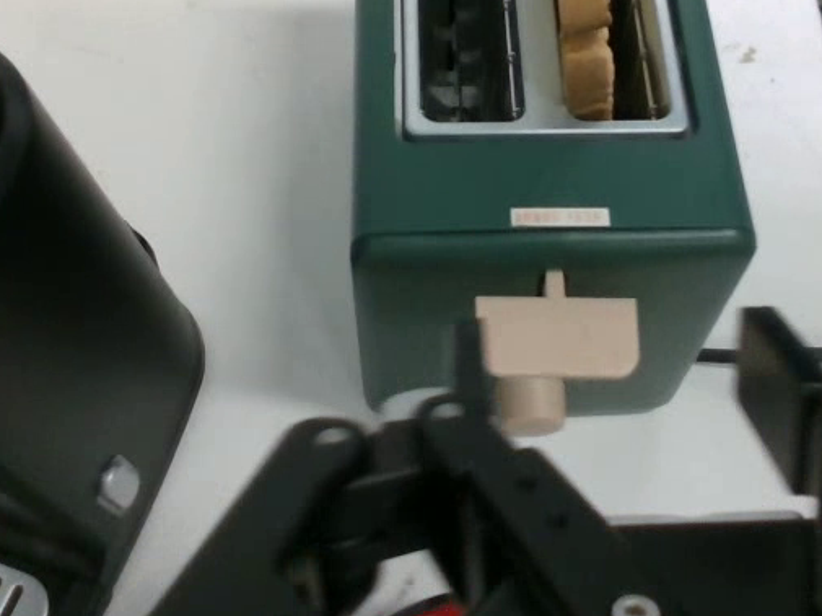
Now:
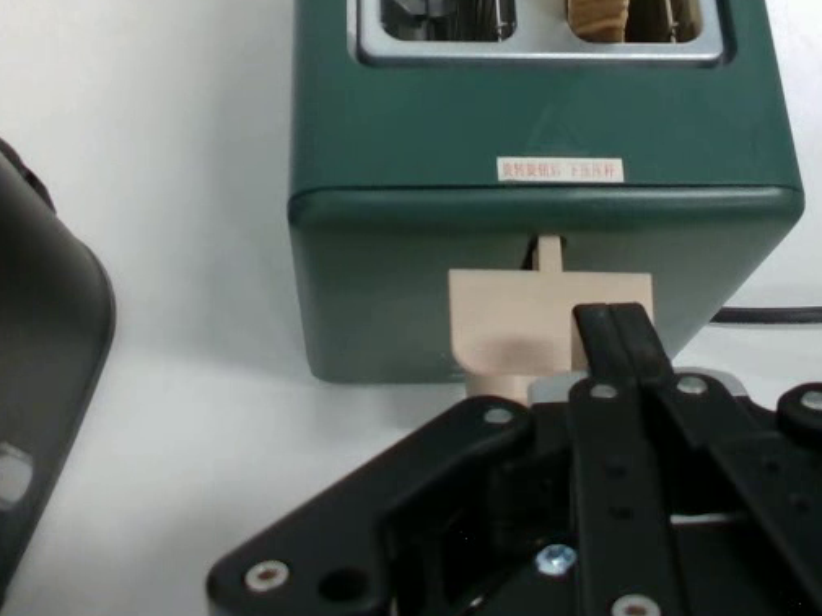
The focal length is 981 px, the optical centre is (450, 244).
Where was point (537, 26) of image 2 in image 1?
[542, 110]
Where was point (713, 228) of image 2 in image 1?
[683, 262]
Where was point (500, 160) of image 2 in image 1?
[513, 210]
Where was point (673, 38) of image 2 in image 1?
[652, 117]
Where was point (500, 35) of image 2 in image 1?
[514, 117]
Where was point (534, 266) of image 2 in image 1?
[543, 294]
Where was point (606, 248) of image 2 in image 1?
[600, 280]
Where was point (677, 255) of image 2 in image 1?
[658, 285]
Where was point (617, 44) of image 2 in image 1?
[605, 122]
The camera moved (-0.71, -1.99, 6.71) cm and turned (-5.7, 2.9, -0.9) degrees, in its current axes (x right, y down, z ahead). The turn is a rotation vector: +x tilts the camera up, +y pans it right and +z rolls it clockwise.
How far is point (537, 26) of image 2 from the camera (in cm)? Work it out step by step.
Match in image 1: (542, 110)
Lens distortion: small
With the camera's turn undone = (542, 110) rotated by (5.7, -2.9, 0.9) degrees = (496, 11)
Disparity in x = 496 − 537 = -41 px
Pixels from centre = 496 − 450 = 46 px
Depth = (focal length × move right − pixels from centre × move ahead) / disparity = (981 × (-0.71) − 46 × 6.71) / (-41) = (-696.51 − 308.66) / (-41) = -1005.17 / (-41) = 24.5 cm
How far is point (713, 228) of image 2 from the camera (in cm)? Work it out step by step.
Match in image 1: (683, 262)
Lens distortion: small
With the camera's turn undone = (683, 262) rotated by (5.7, -2.9, 0.9) degrees = (632, 168)
Disparity in x = 632 − 713 = -81 px
Pixels from centre = 632 − 450 = 182 px
Depth = (focal length × move right − pixels from centre × move ahead) / disparity = (981 × (-0.71) − 182 × 6.71) / (-81) = (-696.51 − 1221.22) / (-81) = -1917.73 / (-81) = 23.7 cm
